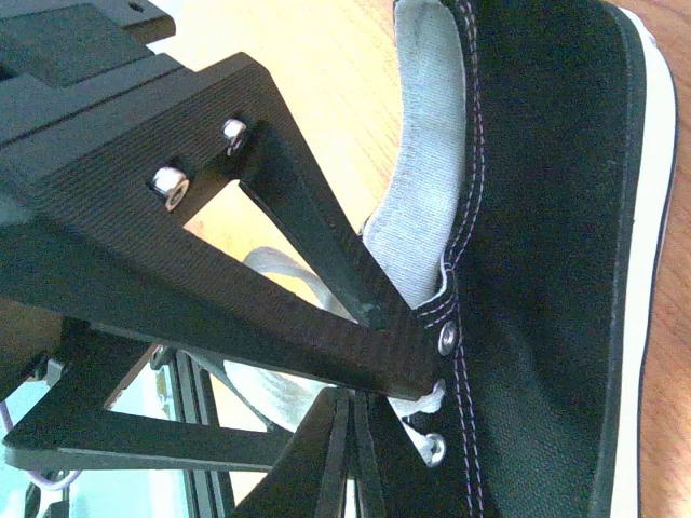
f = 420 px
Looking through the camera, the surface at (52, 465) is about 0.10 m away.
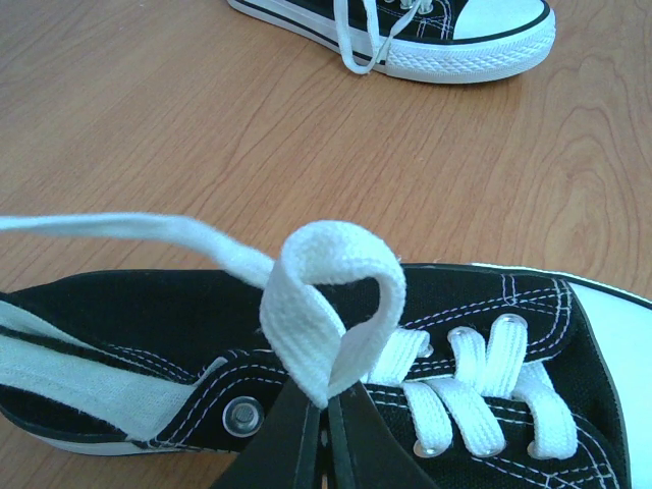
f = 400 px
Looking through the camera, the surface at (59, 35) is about 0.30 m away.
